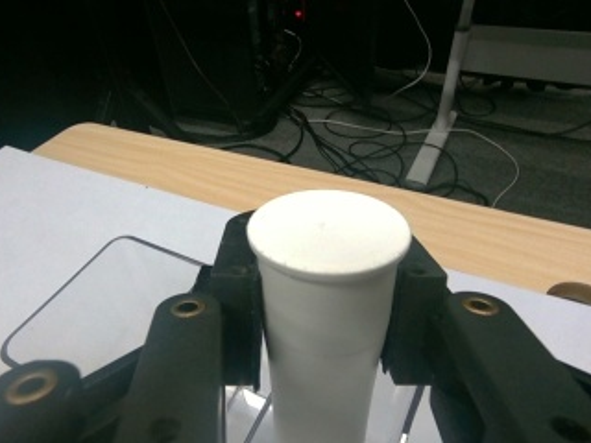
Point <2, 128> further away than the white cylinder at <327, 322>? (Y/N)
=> Y
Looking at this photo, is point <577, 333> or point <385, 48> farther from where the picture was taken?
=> Point <385, 48>
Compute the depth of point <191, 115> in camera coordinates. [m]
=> 1.49 m
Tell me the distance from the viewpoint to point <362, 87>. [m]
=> 1.58 m
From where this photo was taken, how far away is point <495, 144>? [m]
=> 1.44 m
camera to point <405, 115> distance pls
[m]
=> 1.61 m
